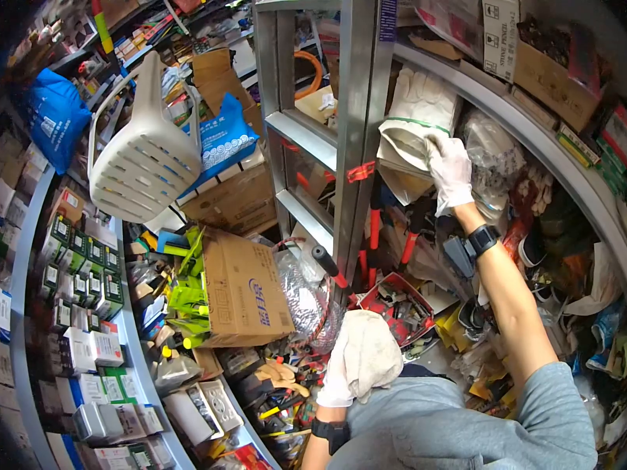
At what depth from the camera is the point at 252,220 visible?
1044 mm

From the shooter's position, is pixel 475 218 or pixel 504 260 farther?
pixel 475 218

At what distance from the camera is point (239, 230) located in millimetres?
1067

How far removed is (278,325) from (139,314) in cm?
59.0

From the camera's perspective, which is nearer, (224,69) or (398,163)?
(398,163)

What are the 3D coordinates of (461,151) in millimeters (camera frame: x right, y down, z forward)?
(248, -144, 334)

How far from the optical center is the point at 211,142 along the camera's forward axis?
27.45 inches

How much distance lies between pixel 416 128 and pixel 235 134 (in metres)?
0.540

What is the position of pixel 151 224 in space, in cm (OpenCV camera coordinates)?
(-69.8, -5.1, 86.3)

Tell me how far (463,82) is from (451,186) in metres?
0.225

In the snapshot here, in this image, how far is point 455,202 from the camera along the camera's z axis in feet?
1.093

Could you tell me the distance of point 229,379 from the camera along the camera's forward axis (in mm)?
928

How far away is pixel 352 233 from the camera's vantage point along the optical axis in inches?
28.08

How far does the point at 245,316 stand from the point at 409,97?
787mm

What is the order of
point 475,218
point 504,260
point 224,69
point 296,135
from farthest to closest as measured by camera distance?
point 224,69 > point 296,135 > point 475,218 > point 504,260

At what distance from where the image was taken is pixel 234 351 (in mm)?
932

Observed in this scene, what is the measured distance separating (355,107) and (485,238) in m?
0.308

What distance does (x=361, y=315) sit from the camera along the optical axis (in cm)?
41.1

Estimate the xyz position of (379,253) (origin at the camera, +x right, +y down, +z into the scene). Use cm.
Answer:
(33.6, 9.2, 119.9)

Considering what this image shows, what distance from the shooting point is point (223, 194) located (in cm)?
81.0

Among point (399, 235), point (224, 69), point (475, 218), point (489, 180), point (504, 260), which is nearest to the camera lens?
point (504, 260)

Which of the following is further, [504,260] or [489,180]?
[489,180]

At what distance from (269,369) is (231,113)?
1087mm
